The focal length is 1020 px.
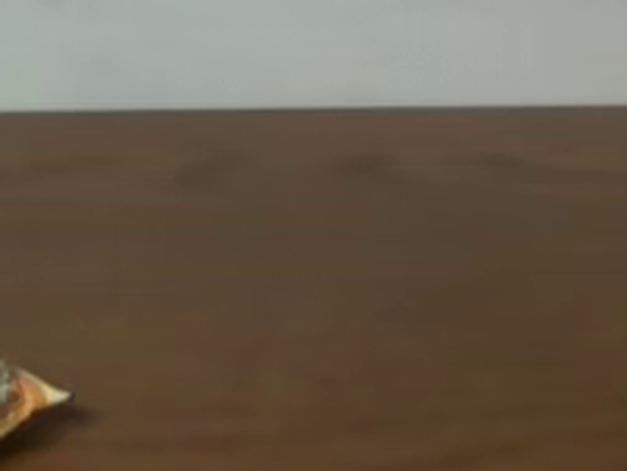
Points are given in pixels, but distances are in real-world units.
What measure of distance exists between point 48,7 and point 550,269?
31.3 cm

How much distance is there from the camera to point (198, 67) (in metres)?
0.599

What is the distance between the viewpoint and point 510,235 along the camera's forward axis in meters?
0.494

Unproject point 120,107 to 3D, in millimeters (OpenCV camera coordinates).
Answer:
(-118, -77, 605)

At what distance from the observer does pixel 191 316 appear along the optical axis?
0.420m

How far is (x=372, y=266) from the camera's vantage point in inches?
18.19

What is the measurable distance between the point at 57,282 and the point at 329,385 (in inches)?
5.30

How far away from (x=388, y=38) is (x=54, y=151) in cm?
20.4

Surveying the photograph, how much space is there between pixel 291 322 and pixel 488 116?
245 mm

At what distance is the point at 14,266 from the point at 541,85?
340 mm

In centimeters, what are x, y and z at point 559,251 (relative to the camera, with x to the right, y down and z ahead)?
(11.0, 0.7, 48.1)

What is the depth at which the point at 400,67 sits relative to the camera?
2.012 ft

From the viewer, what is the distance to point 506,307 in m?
0.440

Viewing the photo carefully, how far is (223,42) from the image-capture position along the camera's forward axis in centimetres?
59.3

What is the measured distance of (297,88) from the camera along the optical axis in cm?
61.2

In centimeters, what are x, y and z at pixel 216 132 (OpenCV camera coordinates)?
(-5.7, -5.9, 58.2)

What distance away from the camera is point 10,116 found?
590mm
